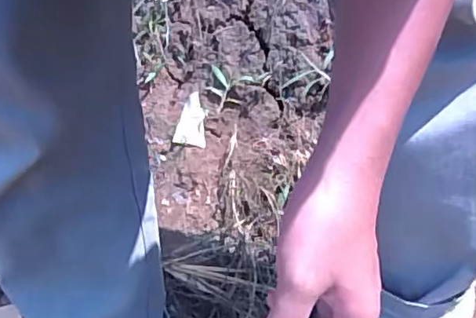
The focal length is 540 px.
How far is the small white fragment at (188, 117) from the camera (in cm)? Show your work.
Edge pixels: (197, 91), (188, 146)
True span ~ 10.6 cm
Apparent span = sqrt((197 - 188)**2 + (146 - 91)**2) = 56 px
Depth = focal length * true span / apparent span = 540 * 10.6 / 56 = 102.2 cm
